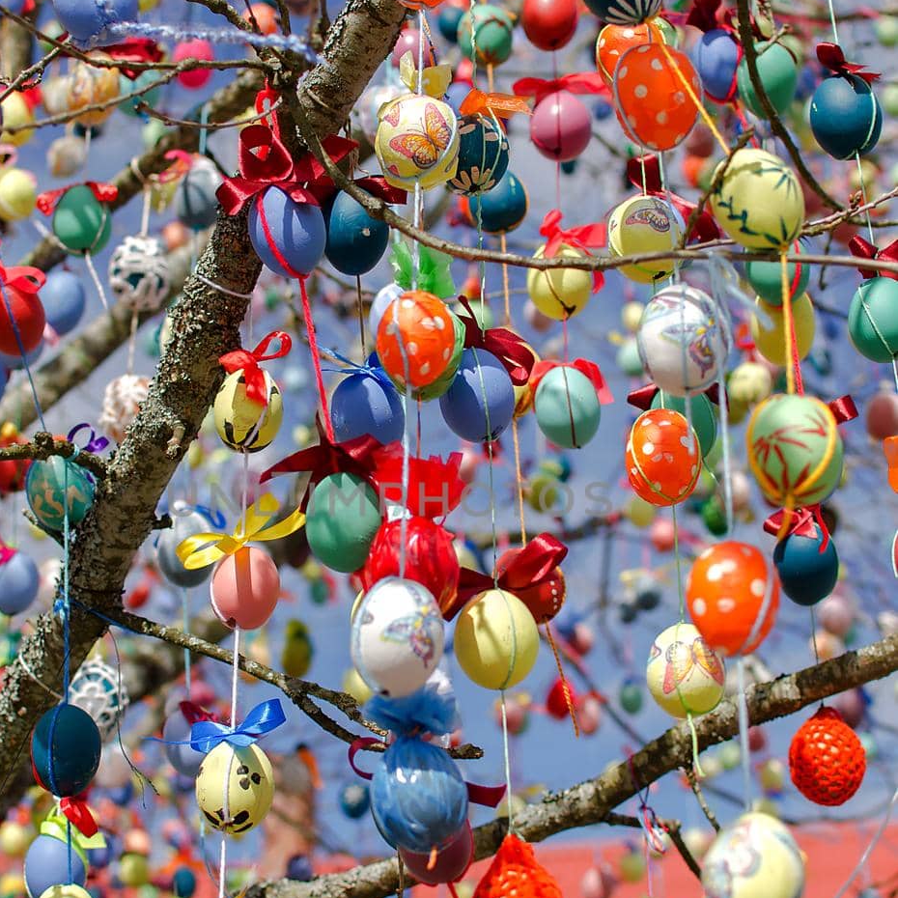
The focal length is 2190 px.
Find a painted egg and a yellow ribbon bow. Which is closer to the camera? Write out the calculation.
Painted egg: at (753, 878), depth ≈ 92.1 cm
Yellow ribbon bow: at (239, 533), depth ≈ 123.8 cm
Compare the depths: 92.1 < 123.8
Answer: painted egg
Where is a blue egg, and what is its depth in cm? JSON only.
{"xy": [417, 796], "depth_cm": 102.1}
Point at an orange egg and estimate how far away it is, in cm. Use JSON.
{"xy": [656, 95], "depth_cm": 113.1}
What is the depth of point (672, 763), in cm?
140.3
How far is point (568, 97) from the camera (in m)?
1.505
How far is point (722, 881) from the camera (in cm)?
92.7
